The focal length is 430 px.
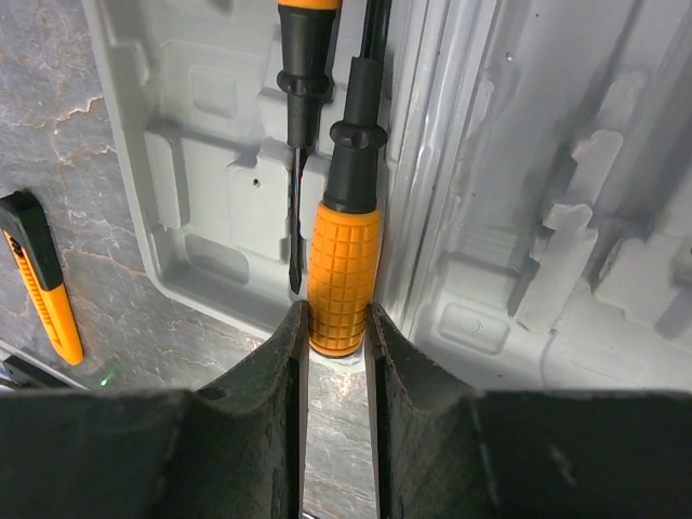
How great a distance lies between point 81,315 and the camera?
1.032 feet

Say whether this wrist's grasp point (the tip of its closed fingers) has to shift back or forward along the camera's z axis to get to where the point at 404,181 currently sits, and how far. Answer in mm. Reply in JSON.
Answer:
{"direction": "back", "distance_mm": 18}

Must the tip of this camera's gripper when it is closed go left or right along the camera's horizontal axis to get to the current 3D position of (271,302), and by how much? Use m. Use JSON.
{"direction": "left", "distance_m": 0.032}

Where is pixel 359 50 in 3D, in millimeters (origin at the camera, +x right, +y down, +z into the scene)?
(4, -59, 119)

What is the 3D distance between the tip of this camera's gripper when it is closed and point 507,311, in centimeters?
6.0

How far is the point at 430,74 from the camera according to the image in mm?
110

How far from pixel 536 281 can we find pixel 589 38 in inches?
2.64

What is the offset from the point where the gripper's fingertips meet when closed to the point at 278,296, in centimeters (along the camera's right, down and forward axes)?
(-2.8, -0.1, 4.7)

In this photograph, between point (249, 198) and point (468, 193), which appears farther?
point (249, 198)

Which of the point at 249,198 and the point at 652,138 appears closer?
the point at 652,138

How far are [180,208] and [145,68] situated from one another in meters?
0.06

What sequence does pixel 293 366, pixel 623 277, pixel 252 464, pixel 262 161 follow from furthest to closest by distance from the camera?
1. pixel 262 161
2. pixel 623 277
3. pixel 293 366
4. pixel 252 464

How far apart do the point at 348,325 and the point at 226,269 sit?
3.49 inches

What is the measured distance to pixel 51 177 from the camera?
0.789 feet

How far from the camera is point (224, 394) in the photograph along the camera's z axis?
7.2 centimetres

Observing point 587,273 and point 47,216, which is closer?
point 587,273

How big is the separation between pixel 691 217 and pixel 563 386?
80 mm

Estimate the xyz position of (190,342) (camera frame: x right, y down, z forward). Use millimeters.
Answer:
(-98, 52, 269)

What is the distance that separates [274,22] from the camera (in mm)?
140

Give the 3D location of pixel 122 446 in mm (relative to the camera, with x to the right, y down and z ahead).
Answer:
(-17, 14, 32)

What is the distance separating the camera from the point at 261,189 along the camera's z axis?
15.8 cm

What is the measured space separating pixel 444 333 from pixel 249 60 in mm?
126

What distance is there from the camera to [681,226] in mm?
108

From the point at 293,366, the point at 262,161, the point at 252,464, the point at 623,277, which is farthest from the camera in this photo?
the point at 262,161

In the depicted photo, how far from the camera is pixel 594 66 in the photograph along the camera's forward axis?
107 mm

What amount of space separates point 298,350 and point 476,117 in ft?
0.26

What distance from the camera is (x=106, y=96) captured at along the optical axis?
159mm
